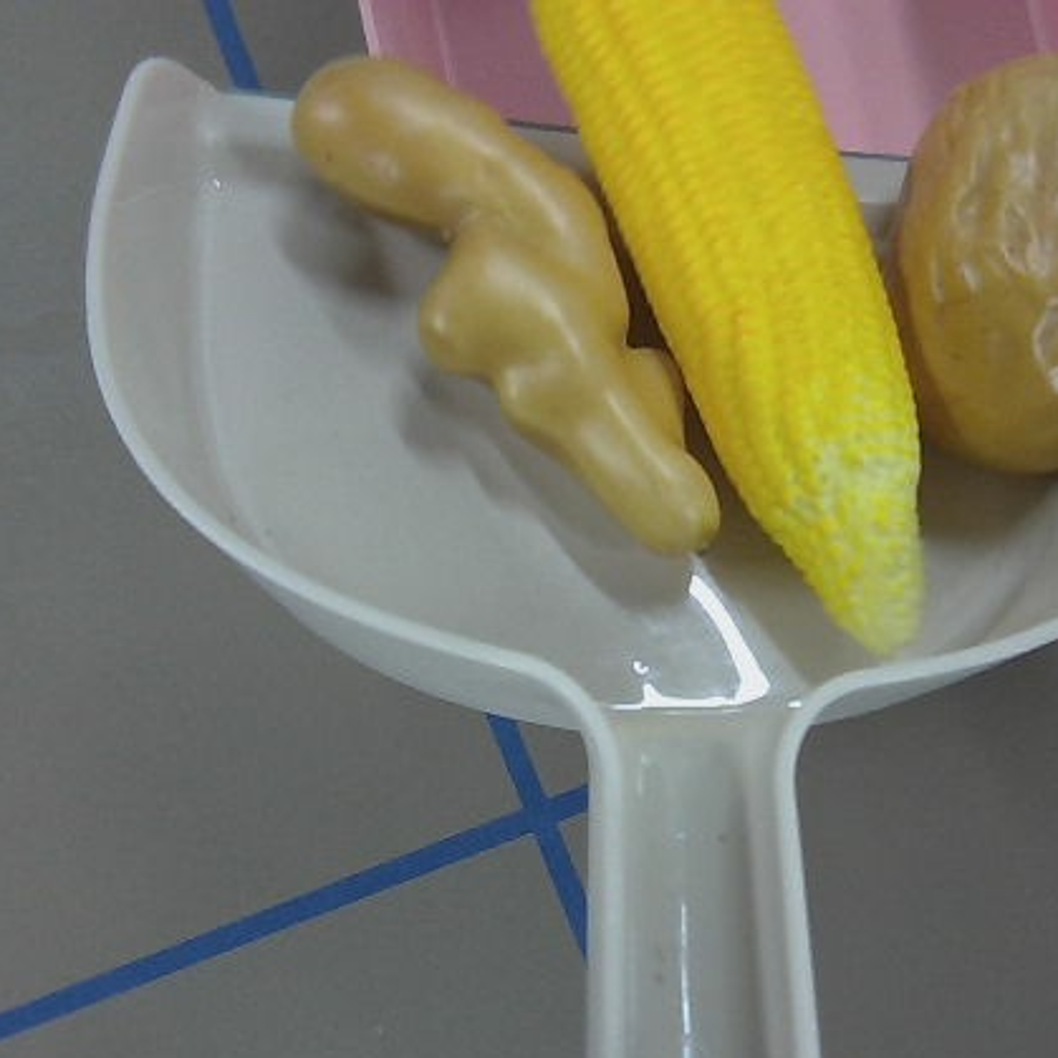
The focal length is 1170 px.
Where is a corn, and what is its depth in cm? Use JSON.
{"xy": [690, 99], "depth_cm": 22.2}
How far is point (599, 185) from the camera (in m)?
0.236
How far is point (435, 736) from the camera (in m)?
0.460
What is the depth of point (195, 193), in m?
0.241
